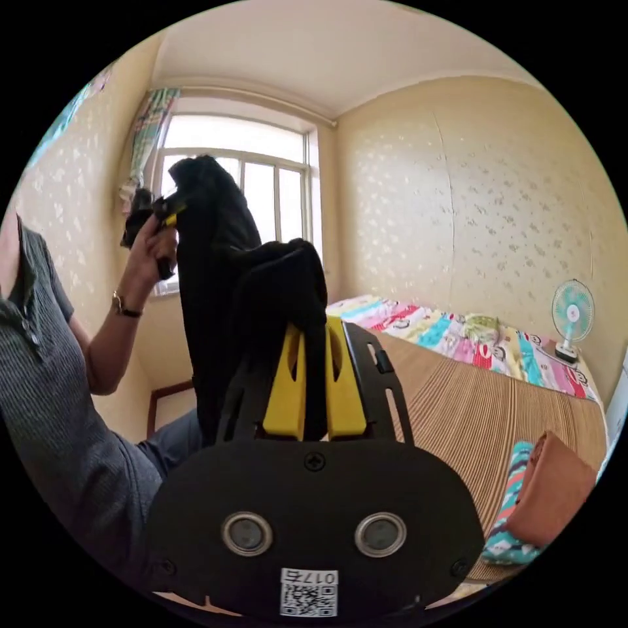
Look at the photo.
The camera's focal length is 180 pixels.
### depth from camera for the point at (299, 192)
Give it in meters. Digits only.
2.00

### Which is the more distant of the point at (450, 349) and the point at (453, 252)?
point at (453, 252)

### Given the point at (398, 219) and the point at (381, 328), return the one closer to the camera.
point at (381, 328)

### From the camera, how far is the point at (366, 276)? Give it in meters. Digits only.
2.04

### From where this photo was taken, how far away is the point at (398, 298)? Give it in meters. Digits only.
1.77

